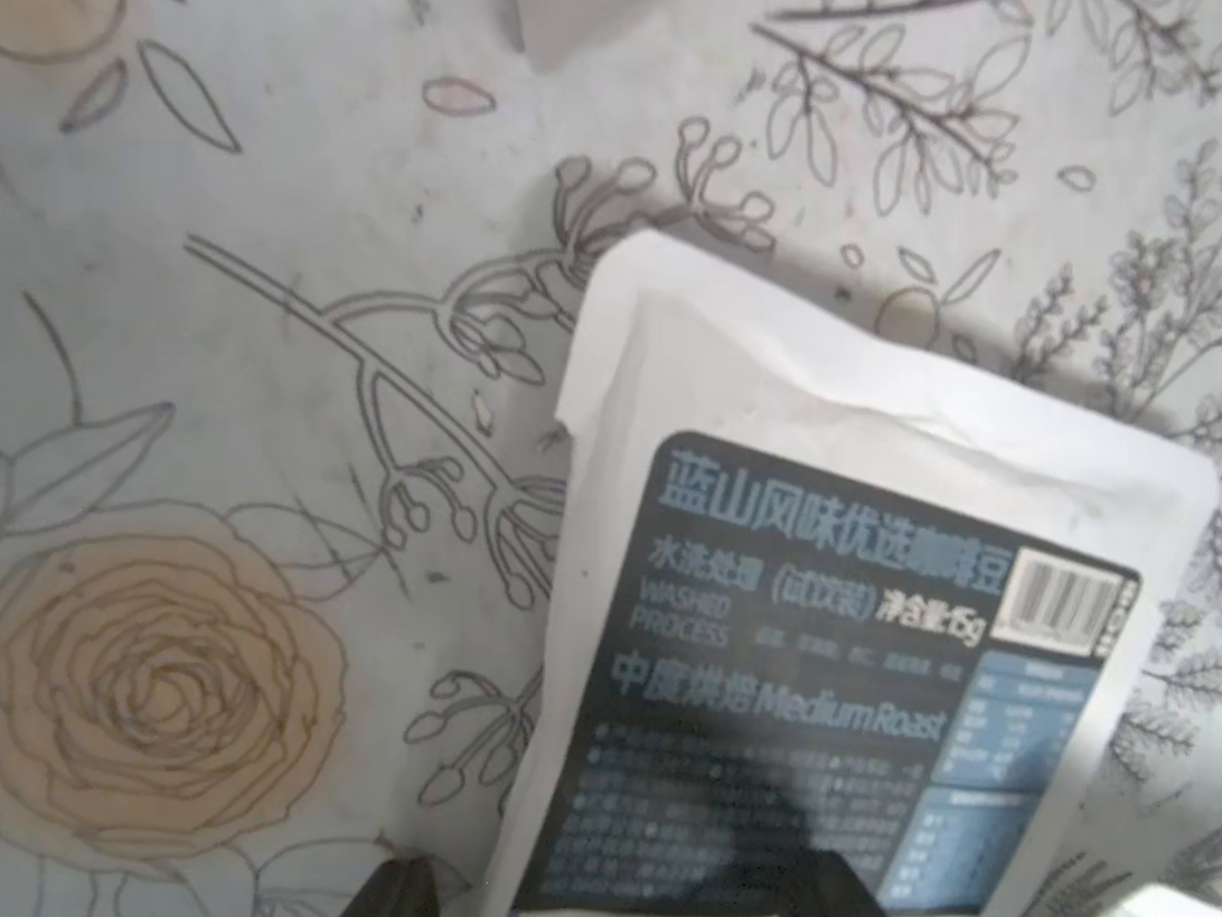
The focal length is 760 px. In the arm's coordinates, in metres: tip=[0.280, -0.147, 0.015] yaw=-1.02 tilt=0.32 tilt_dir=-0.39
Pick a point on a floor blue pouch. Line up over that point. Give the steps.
Floor blue pouch: at (846, 617)
Where the gripper would land: (599, 885)
Offset right in the picture ≈ 0.029 m
Offset up in the picture ≈ 0.032 m
Picture right, in the arm's axes = (cos(yaw), sin(yaw)) = (cos(-1.02), sin(-1.02)) = (0.523, -0.852)
Picture up, in the arm's axes = (-sin(yaw), cos(yaw)) = (0.852, 0.523)
Move = offset right · picture right + offset up · picture up = 0.029 · (0.523, -0.852) + 0.032 · (0.852, 0.523) = (0.042, -0.008) m
Goal = tip + move = (0.280, -0.147) + (0.042, -0.008) = (0.322, -0.155) m
Length of the move = √(0.042² + (-0.008)²) = 0.043 m
Lined up before the move (within 0.02 m)? 0.043 ≥ 0.02, so no
